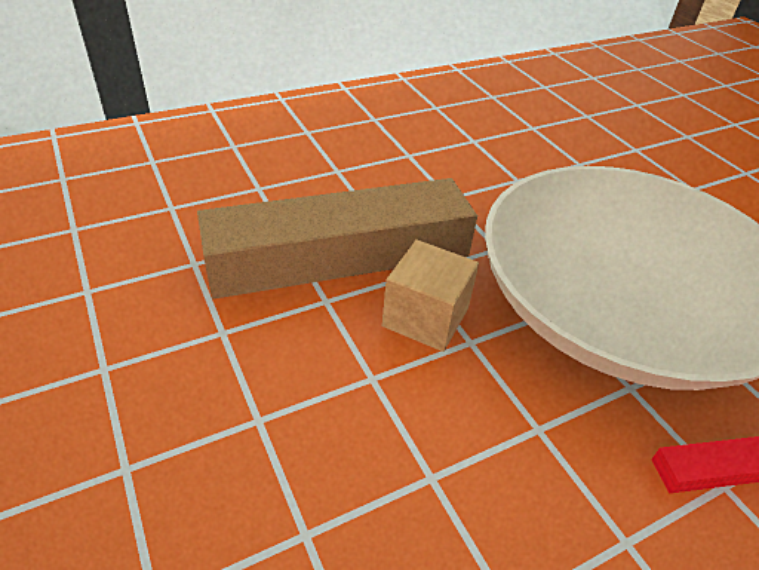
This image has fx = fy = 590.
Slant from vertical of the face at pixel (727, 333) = 58 deg
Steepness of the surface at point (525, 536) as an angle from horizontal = 0 deg
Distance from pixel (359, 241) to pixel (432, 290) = 2.1 in
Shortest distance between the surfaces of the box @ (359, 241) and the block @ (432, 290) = 0.5 in
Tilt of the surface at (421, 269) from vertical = 90 deg
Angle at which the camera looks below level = 44 deg
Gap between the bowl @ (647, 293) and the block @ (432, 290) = 0.2 in
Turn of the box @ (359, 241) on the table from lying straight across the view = 17 deg
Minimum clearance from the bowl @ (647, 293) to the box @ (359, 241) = 0.3 in
